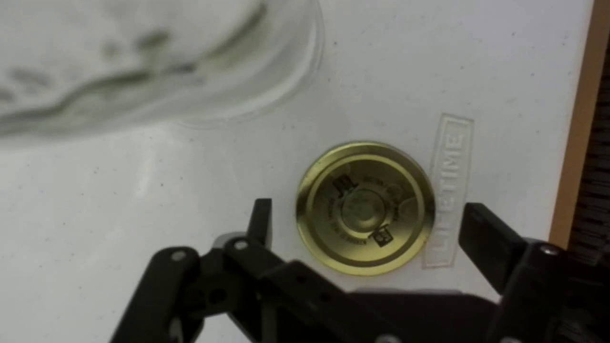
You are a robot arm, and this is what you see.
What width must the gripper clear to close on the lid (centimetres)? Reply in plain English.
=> It's about 6.7 centimeters across.
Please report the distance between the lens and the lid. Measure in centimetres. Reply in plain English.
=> About 17.2 centimeters.
